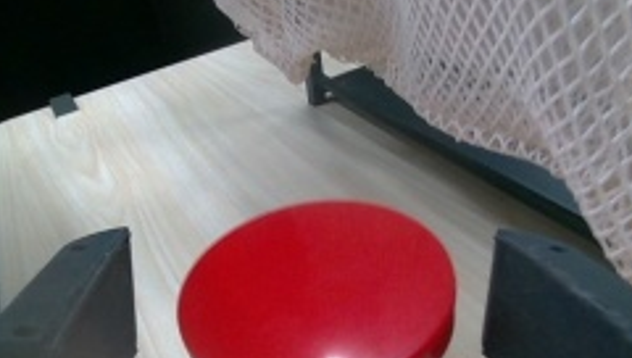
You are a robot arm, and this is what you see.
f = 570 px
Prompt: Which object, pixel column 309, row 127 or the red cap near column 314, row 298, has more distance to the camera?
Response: pixel column 309, row 127

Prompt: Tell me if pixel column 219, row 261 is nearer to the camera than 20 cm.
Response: yep

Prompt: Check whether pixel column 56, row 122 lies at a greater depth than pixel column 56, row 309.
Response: yep

